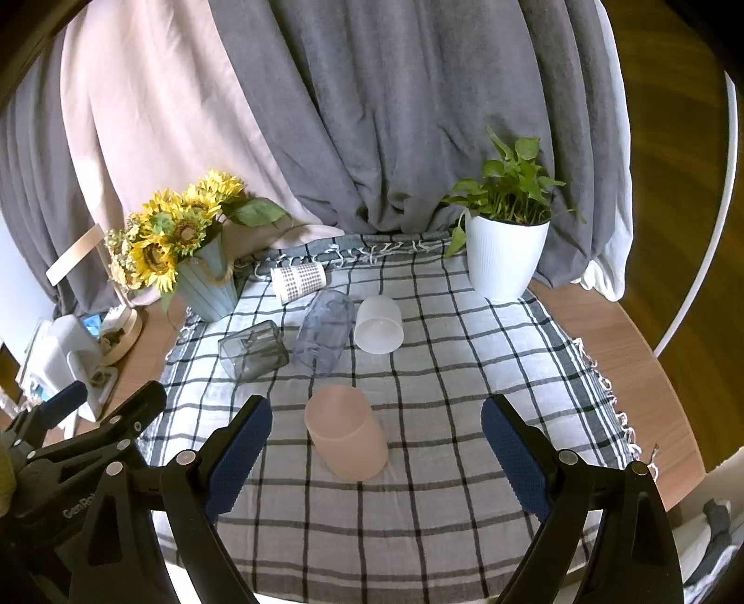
[request] Calling sorted(objects, key=lambda o: o.y) on pixel coordinates with y pointing down, which is first, the patterned paper cup at (293, 282) or the pink cup at (344, 430)?
[reply] The patterned paper cup
[request] Should a planner that only sees the right half of the picture be able to grasp the white plant pot at (505, 252)?
[reply] Yes
